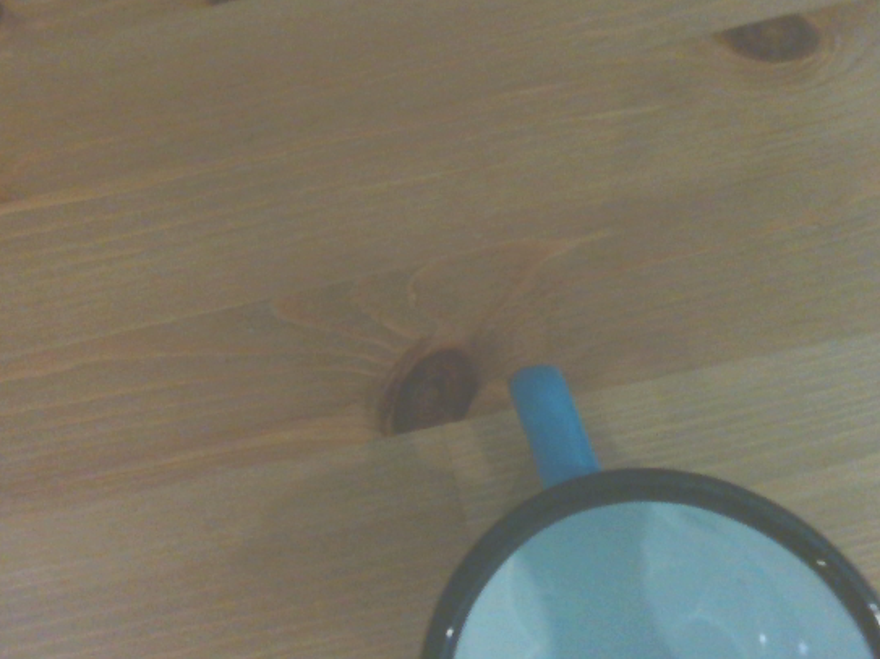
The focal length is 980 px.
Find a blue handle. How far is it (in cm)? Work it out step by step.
Pixel: (550, 426)
Edges: (525, 432), (579, 413)
Span in the image = √((579 - 525)² + (432 - 413)²) = 57 px
Physical span ≈ 1.5 cm
Distance = focal length · physical span / span in the image = 980 · 1.5 / 57 = 25.8 cm
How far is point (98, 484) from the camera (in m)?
0.278
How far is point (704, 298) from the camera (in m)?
0.270
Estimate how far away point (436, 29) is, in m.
0.295
